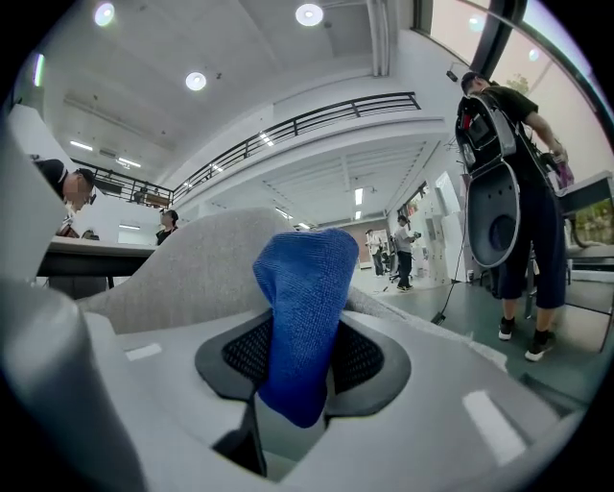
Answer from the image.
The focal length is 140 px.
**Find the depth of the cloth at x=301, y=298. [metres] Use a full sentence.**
The estimated depth of the cloth at x=301, y=298 from the camera is 0.071 metres.

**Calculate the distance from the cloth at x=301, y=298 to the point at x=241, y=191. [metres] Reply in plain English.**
Straight-line distance, the cloth at x=301, y=298 to the point at x=241, y=191: 3.628 metres.

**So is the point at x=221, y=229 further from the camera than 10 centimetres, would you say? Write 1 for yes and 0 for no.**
1

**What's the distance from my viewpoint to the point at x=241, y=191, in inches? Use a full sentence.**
From where the picture was taken, the point at x=241, y=191 is about 123.8 inches away.

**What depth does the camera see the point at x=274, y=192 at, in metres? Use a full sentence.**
The point at x=274, y=192 appears at a camera distance of 3.796 metres.

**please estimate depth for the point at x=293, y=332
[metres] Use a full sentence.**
The z-distance from the camera to the point at x=293, y=332 is 0.069 metres.

